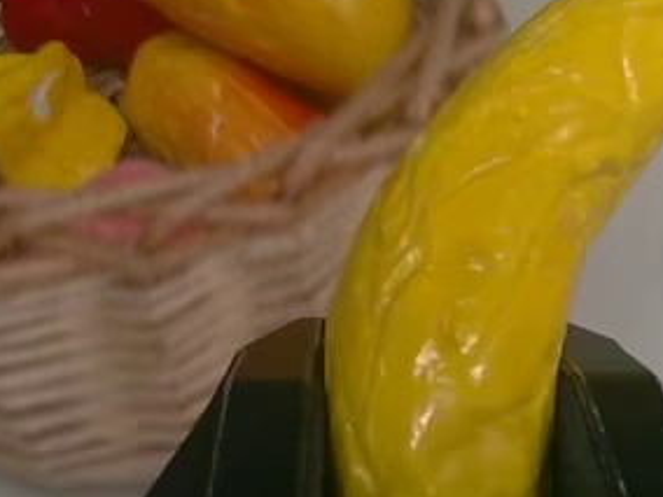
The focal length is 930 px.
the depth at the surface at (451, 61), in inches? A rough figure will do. About 8 inches
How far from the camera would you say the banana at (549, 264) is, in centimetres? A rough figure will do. About 7 centimetres
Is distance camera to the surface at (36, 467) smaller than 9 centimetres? No
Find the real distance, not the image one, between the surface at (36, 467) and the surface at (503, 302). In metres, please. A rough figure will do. About 0.17 metres
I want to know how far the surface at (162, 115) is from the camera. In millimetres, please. About 244 millimetres
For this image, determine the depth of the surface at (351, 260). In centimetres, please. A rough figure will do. About 8 centimetres
